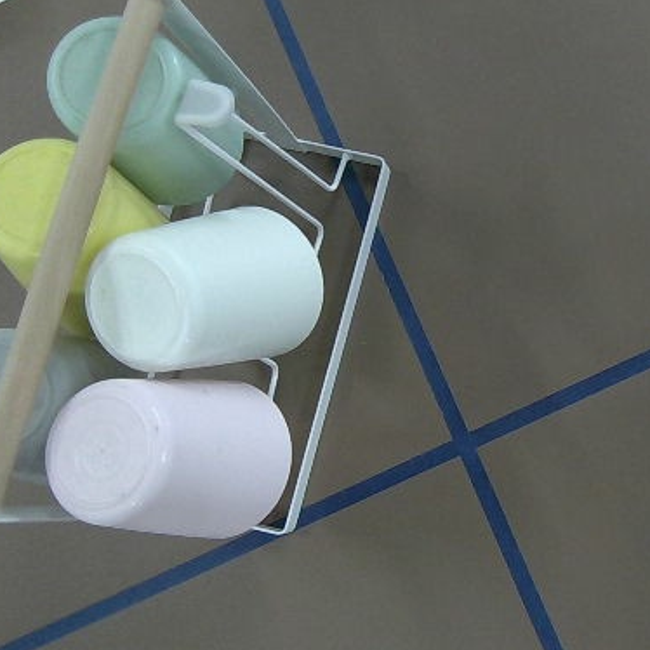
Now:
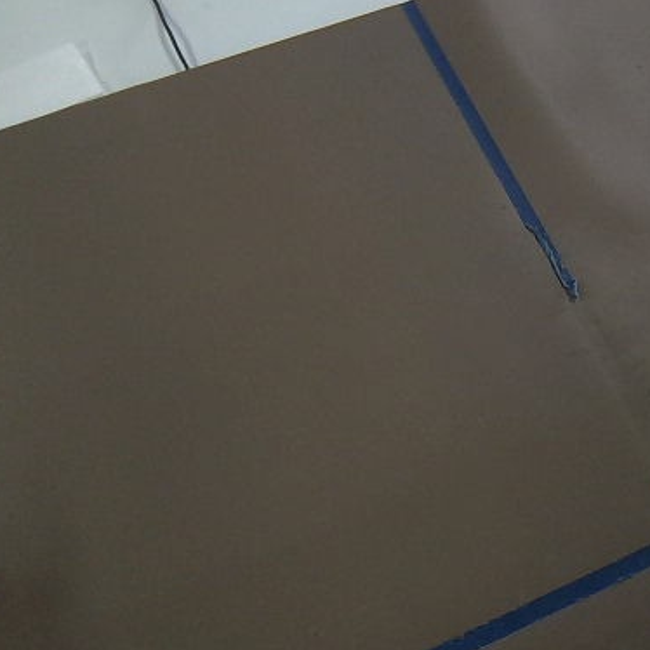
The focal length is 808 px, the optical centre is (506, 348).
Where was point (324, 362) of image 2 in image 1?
out of view
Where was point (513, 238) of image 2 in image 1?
out of view
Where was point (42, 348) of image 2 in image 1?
[485, 20]
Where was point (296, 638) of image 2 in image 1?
out of view
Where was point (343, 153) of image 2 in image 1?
out of view
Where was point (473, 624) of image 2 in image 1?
out of view
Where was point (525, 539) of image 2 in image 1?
out of view
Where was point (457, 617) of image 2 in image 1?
out of view
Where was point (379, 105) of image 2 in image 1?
out of view
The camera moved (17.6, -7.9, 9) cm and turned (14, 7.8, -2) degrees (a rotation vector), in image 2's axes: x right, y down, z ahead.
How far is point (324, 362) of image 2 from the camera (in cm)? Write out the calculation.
Match in image 1: out of view, so can't triangulate
Estimated depth: about 44.7 cm
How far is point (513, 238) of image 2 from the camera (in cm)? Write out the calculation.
Match in image 1: out of view, so can't triangulate
Estimated depth: about 48.3 cm
